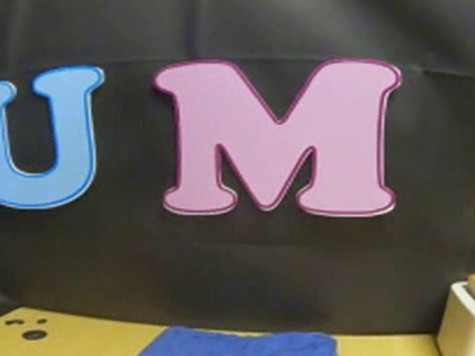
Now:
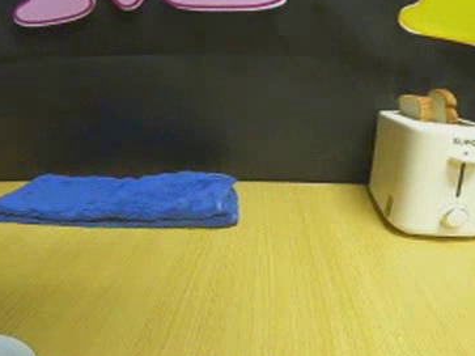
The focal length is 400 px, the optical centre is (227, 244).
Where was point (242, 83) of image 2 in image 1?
[350, 268]
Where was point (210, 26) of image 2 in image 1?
[330, 223]
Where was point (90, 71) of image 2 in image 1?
[227, 250]
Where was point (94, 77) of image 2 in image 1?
[230, 255]
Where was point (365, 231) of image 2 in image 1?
out of view
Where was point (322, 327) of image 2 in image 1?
out of view
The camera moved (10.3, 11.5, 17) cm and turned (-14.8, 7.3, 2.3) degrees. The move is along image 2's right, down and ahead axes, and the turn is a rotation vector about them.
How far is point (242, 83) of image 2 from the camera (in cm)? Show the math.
Match in image 1: (350, 268)
Lens distortion: too large to triangulate
Depth ≈ 49.6 cm
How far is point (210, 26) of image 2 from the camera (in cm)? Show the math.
Match in image 1: (330, 223)
Lens distortion: too large to triangulate
Depth ≈ 43.8 cm
